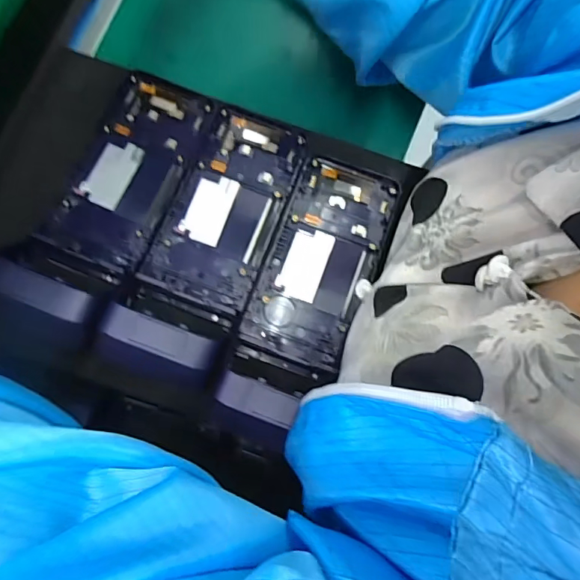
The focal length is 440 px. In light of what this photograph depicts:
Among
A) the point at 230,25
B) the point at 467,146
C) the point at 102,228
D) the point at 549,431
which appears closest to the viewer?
the point at 549,431

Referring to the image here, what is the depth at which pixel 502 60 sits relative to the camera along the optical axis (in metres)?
0.301

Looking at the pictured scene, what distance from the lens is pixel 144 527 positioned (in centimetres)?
16.0

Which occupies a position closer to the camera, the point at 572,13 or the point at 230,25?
the point at 572,13

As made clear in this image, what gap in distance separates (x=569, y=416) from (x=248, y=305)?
22.6 centimetres

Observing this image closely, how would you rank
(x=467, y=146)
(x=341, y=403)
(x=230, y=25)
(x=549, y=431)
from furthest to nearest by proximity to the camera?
(x=230, y=25), (x=467, y=146), (x=341, y=403), (x=549, y=431)

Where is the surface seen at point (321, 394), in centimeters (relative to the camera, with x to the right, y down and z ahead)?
(1.5, 5.1, 22.1)

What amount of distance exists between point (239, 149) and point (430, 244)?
18.6cm

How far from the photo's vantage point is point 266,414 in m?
0.279

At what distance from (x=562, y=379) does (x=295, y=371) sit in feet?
0.659

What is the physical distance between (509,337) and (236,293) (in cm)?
20.9

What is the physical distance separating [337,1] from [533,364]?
0.246 m

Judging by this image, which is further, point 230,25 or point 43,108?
point 230,25

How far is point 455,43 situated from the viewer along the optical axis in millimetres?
318

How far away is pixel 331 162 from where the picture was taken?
36.9 centimetres

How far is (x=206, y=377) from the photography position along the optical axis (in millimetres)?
283

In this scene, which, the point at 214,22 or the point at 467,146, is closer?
the point at 467,146

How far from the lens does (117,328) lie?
282 mm

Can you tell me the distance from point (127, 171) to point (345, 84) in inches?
8.91

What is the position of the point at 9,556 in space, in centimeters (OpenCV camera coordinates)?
(-9.8, 9.3, 15.2)

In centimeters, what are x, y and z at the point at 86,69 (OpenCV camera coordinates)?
(-17.3, -18.8, 37.1)

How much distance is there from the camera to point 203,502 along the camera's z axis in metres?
0.180

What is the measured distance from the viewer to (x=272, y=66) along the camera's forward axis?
16.76 inches
